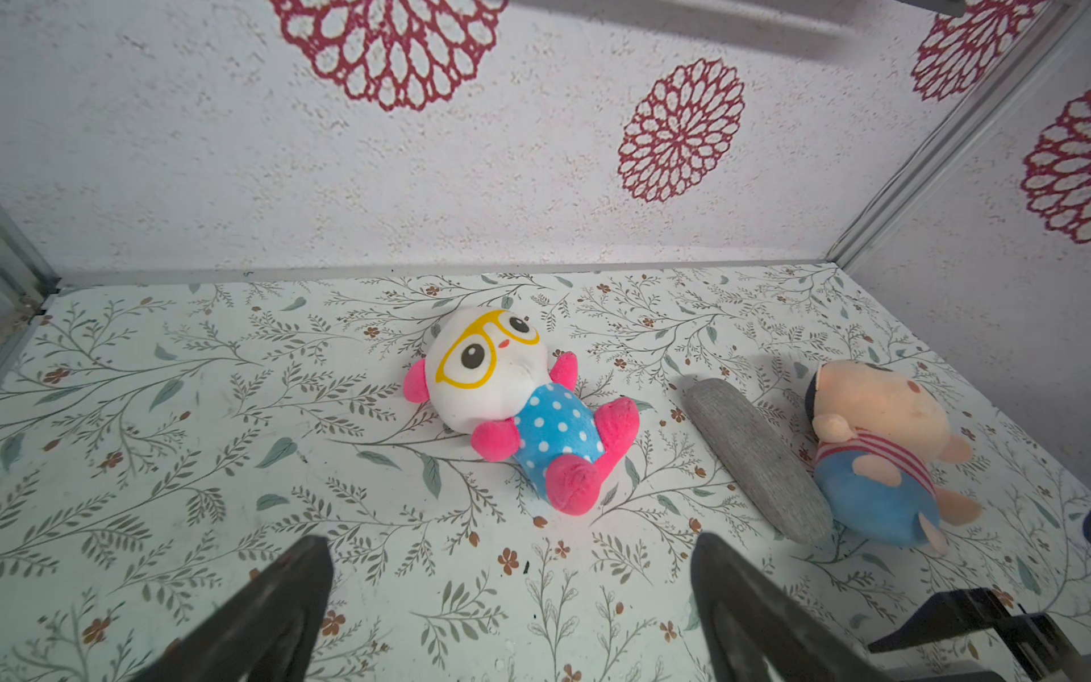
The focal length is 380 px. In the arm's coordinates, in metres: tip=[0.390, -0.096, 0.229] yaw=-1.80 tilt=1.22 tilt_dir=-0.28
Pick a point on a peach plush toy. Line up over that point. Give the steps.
Peach plush toy: pixel (874, 448)
Going straight down, the gripper lands at: (468, 655)
Error right in the image ≈ 0.355 m
Error up in the image ≈ 0.140 m
Image right, in the arm's axes = (cos(yaw), sin(yaw)) = (cos(-1.80), sin(-1.80)) = (-0.227, -0.974)
Image up, in the arm's axes = (-sin(yaw), cos(yaw)) = (0.974, -0.227)
Move = error right × image right + error up × image up = 0.355 × (-0.227, -0.974) + 0.140 × (0.974, -0.227) = (0.056, -0.378) m
Goal = tip + move = (0.390, -0.096) + (0.056, -0.378) = (0.446, -0.474) m
Distance to move = √(0.056² + (-0.378)²) = 0.382 m
Already lined up (within 0.02 m)? 0.382 ≥ 0.02, so no
